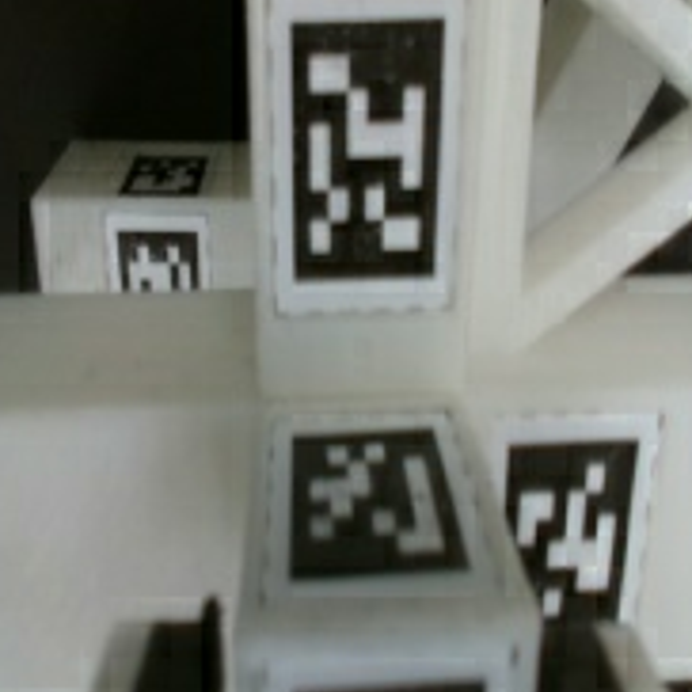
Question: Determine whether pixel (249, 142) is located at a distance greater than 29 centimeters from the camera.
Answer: Nope

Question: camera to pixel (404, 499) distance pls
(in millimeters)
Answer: 73 millimeters

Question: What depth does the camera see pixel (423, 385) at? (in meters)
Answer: 0.087 meters

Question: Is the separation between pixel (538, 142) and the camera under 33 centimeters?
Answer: Yep

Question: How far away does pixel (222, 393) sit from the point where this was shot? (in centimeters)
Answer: 8.8 centimeters

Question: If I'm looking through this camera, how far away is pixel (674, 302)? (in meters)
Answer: 0.106 meters

